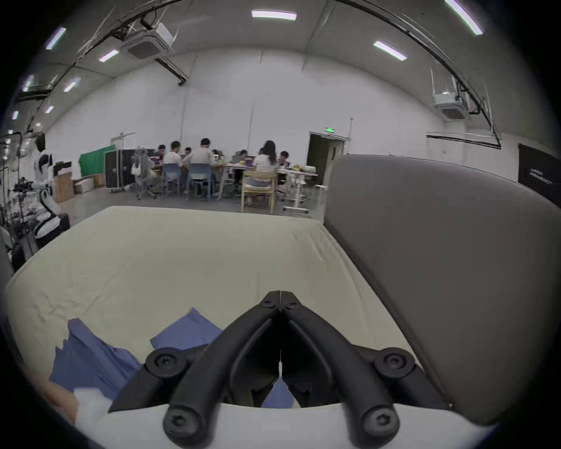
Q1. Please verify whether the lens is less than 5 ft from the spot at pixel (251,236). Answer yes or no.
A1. Yes.

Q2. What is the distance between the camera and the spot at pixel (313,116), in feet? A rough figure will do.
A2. Roughly 17 ft.

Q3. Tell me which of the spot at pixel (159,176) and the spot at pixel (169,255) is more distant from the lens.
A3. The spot at pixel (159,176).

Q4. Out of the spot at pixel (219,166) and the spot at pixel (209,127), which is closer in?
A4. The spot at pixel (219,166).

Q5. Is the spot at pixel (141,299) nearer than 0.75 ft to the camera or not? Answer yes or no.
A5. No.

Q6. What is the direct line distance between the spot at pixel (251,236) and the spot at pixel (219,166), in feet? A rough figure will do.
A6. Roughly 9 ft.

